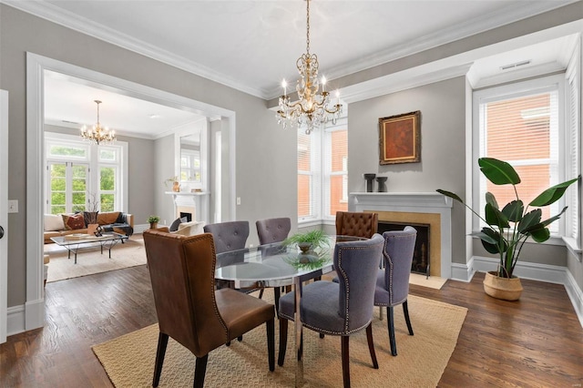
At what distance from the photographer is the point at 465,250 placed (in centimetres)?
385

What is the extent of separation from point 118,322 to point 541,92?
5.88 m

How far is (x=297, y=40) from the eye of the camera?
3.19 m

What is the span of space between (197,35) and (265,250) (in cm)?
250

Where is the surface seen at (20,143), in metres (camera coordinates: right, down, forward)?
(-2.45, -0.46, 2.52)

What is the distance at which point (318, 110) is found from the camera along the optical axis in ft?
8.79

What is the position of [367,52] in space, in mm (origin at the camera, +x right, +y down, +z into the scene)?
(964, -1796, 3527)

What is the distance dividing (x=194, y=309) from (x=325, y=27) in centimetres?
294

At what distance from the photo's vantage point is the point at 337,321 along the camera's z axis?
68.6 inches

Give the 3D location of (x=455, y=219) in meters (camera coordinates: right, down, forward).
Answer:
(2.32, 0.37, 3.94)

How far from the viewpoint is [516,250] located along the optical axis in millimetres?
4020

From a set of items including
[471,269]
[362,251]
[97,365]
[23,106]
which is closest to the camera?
[362,251]

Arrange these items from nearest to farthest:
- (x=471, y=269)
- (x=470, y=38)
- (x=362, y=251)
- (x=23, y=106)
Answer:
(x=362, y=251) < (x=23, y=106) < (x=470, y=38) < (x=471, y=269)

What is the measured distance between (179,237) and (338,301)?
112cm

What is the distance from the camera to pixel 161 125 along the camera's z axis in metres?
7.40

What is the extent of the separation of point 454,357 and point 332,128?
5283 millimetres

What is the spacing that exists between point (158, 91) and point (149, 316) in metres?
2.63

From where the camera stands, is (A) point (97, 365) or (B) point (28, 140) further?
(B) point (28, 140)

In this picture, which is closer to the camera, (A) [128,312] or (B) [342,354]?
(B) [342,354]

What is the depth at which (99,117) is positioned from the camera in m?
6.52

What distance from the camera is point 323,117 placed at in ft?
8.84

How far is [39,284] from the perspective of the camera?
2.61 meters

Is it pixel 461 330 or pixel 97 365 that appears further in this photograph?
pixel 461 330
